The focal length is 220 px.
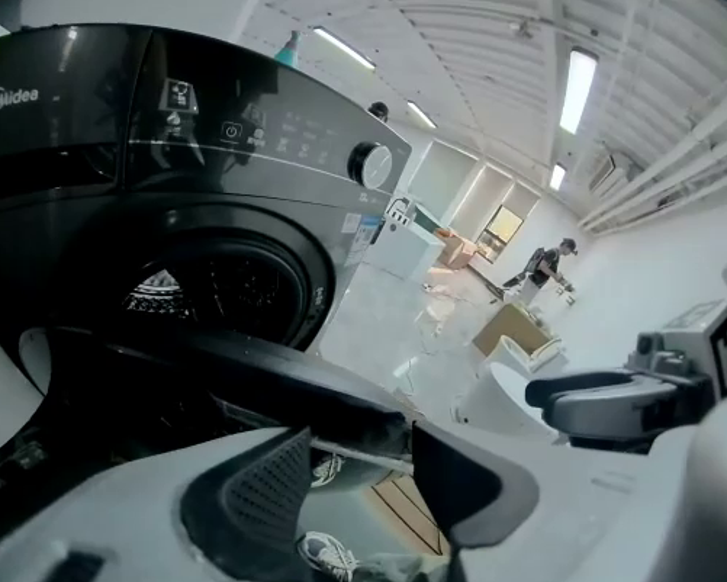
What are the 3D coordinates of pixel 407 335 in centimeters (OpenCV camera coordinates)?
(40.4, 41.2, 197.1)

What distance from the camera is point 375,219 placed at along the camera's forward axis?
40.4 centimetres

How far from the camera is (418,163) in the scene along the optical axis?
550.0 centimetres

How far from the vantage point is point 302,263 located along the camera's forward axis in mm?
353

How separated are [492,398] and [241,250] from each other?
1.53m

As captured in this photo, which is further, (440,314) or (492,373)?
(440,314)

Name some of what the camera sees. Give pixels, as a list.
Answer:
- white sneaker (328, 558)

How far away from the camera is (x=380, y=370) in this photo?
148.6cm

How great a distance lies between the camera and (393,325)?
2.02 m

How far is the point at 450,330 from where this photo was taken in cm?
243.2

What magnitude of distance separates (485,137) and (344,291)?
5.53 meters

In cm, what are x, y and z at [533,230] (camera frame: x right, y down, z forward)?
(402.9, -154.5, 446.7)

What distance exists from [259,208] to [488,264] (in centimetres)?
599.9

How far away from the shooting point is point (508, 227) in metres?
4.91

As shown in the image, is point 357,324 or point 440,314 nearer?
point 357,324

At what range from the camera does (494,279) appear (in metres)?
5.08

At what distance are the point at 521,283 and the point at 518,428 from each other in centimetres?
298.7

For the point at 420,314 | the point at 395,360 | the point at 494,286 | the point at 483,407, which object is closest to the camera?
the point at 483,407
